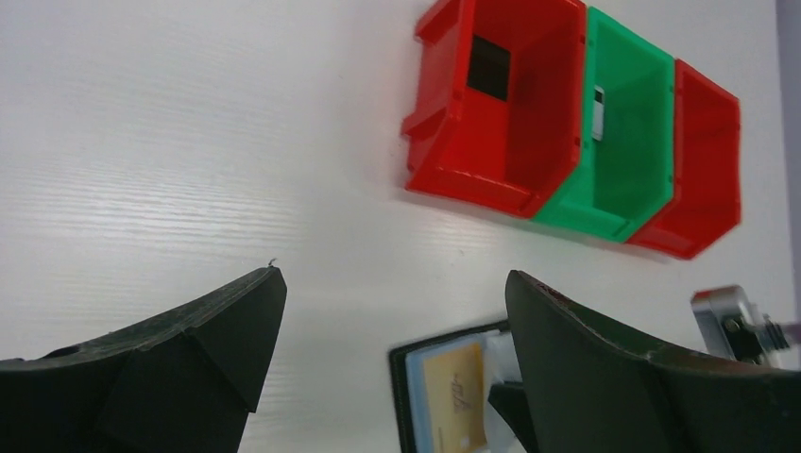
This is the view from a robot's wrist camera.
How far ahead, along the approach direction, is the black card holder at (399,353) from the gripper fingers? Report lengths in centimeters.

4.4

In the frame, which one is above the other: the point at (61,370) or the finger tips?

the finger tips

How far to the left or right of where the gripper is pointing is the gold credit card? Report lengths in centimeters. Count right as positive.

+4.3

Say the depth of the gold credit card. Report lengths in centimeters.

32.9

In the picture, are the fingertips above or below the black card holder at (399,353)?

above

